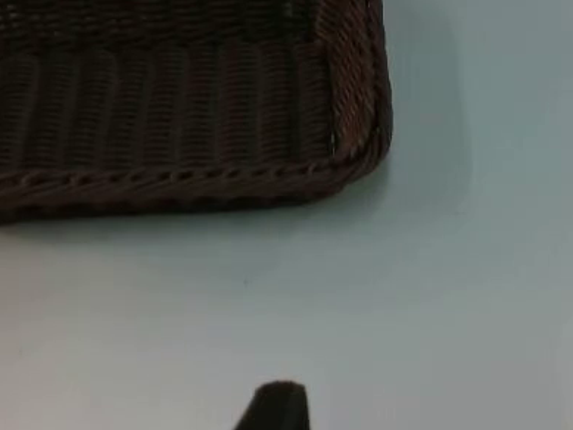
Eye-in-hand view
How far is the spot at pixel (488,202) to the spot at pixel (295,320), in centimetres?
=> 12.9cm.
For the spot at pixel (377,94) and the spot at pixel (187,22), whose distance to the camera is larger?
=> The spot at pixel (187,22).
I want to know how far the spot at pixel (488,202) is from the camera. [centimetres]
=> 49.6cm.
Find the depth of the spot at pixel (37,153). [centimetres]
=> 53.3cm.
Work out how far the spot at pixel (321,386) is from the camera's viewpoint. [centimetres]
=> 43.5cm.
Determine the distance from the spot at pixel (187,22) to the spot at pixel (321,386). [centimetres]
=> 26.4cm.
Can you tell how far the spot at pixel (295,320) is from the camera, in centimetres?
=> 46.1cm.
